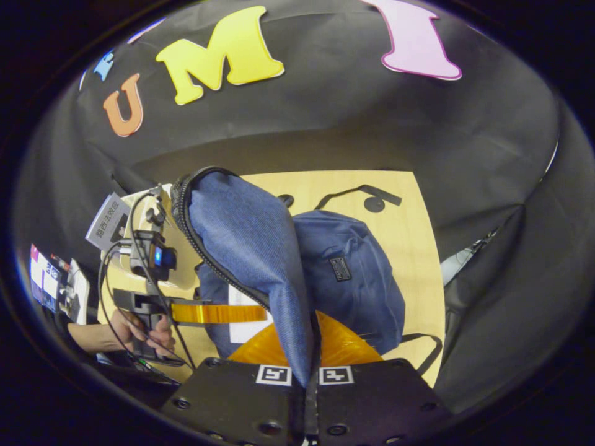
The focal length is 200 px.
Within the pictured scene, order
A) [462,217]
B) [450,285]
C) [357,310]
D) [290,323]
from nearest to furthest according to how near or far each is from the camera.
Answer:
[290,323], [357,310], [462,217], [450,285]

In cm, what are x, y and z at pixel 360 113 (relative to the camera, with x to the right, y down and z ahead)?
(14.3, -29.7, 40.3)

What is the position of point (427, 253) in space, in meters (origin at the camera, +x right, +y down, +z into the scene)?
(0.307, 0.074, 0.407)

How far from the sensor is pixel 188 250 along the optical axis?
460mm

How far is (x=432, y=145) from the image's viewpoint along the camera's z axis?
43.1cm

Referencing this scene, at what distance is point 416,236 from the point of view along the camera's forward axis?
1.445 ft

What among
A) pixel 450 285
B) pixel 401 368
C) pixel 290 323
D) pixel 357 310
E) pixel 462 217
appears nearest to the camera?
pixel 401 368

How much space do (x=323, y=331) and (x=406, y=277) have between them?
1.200 feet

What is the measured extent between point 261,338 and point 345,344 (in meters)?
0.046

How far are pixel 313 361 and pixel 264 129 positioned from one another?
1.830 ft

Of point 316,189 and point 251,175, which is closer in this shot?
point 316,189

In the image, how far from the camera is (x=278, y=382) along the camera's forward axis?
5.5 centimetres

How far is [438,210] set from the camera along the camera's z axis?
602mm

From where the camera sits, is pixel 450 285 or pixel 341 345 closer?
pixel 341 345

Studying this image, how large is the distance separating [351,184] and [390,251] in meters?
0.249

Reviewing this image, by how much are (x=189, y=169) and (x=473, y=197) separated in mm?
1025

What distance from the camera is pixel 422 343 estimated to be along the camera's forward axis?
0.284 metres

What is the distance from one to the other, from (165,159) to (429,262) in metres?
0.931

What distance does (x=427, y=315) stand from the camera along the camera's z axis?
1.058ft

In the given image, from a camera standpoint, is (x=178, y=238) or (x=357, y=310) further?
(x=178, y=238)

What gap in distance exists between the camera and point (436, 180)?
1.726 feet

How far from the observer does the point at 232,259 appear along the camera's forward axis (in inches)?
4.17

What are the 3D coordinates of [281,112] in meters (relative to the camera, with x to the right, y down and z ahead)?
(-0.040, -0.312, 0.438)
